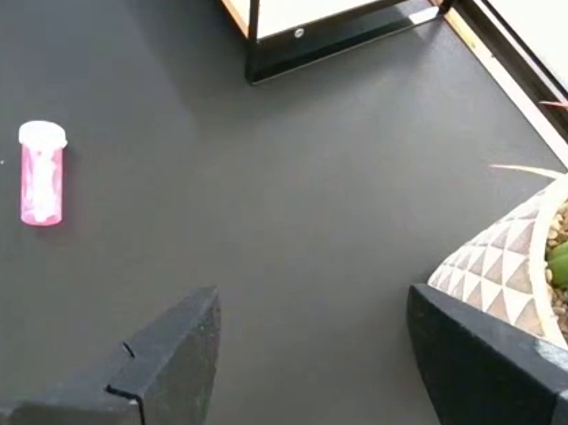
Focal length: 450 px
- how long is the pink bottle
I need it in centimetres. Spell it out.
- seven centimetres
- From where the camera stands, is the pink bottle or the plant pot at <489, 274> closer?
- the plant pot
